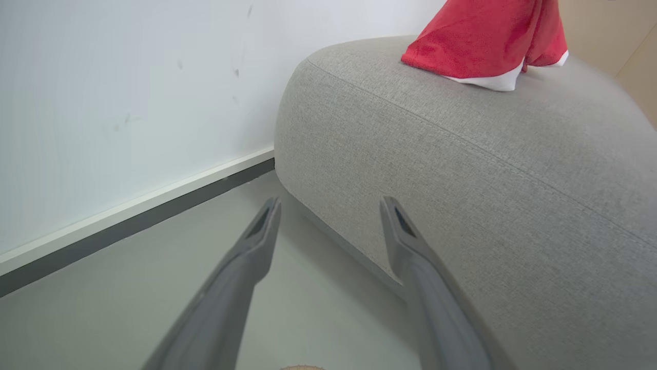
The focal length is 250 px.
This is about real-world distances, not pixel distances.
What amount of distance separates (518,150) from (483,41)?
121mm

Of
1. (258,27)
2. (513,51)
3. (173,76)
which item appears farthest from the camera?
(258,27)

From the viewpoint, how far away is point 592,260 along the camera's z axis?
0.681ft

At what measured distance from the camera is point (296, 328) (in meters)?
0.39

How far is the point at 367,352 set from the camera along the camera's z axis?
379 millimetres

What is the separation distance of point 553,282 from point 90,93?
55.2cm

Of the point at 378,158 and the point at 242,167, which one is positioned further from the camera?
the point at 242,167

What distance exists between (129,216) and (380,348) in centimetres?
46.4

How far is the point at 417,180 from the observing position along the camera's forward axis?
27.5 cm

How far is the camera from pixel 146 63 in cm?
31.9

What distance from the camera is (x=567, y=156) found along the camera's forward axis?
0.23 meters

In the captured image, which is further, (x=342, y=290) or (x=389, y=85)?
(x=342, y=290)

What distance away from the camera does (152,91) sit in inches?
13.52

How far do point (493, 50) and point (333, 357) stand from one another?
1.448 feet

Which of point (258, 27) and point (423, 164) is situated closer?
point (423, 164)

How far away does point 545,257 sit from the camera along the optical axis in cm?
22.4

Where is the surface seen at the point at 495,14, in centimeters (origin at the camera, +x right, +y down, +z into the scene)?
(17.7, -19.3, 25.5)

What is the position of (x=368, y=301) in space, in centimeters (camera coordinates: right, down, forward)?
(6.8, 18.7, 43.5)

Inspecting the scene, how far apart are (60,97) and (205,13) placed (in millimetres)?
211

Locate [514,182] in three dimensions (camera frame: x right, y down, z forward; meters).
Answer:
(0.175, -0.012, 0.233)

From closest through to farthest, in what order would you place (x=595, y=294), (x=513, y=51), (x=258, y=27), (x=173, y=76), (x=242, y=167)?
(x=595, y=294) → (x=513, y=51) → (x=173, y=76) → (x=258, y=27) → (x=242, y=167)

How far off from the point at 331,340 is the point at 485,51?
42.9 centimetres

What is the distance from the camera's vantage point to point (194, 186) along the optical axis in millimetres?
472
